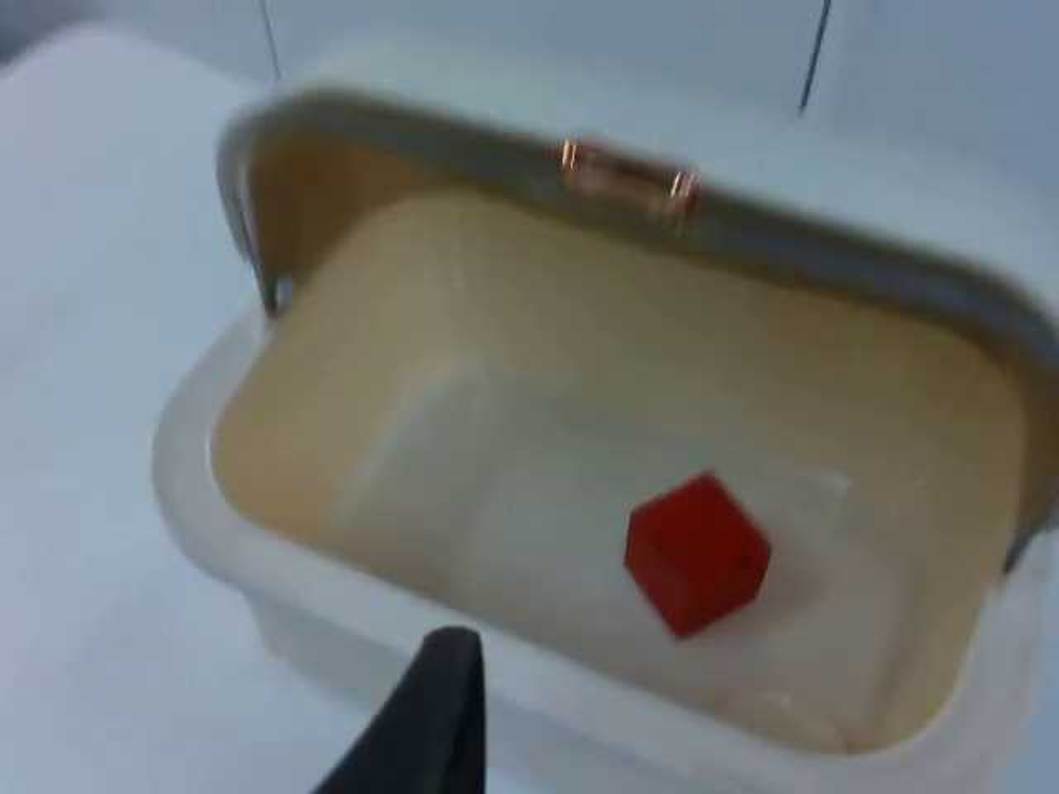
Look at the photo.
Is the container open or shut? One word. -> Open
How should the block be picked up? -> Reach in clear of the handle and grip the block by two opposite faces.
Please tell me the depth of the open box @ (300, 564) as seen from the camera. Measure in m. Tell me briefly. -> The camera is 0.383 meters from the open box @ (300, 564).
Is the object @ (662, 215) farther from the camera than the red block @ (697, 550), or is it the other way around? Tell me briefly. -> That would be the red block.
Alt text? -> A red block sits inside a pale container with a handle arching over it.
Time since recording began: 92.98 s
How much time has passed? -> 92.98 s
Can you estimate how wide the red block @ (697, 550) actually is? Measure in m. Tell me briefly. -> 0.068 meters wide.
